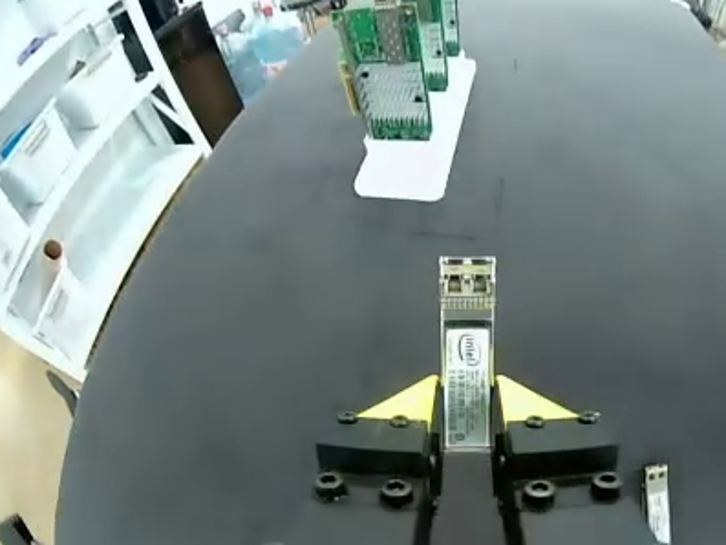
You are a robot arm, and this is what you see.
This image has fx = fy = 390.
1. Looking at this photo, would you say the spot at pixel <704, 414> is nearer to the camera than the spot at pixel <604, 83>?
Yes.
2. The spot at pixel <673, 476> is how far from the camera? (in cm)
14.7 centimeters.
3. Which one is less deep in the scene, the spot at pixel <536, 502> or the spot at pixel <587, 74>?
The spot at pixel <536, 502>.
4. Estimate the distance from the camera to the spot at pixel <401, 315>. (in cm)
26.0 centimeters.
5. Find the distance between the spot at pixel <304, 74> and the camera. (in cm)
49.5 centimeters.
6. What distance is there between the spot at pixel <401, 315> and the spot at pixel <536, 502>? (in cm)
20.0 centimeters.
7. Estimate the true distance between the spot at pixel <604, 83> and the spot at pixel <673, 476>. (in cm)
41.2 centimeters.
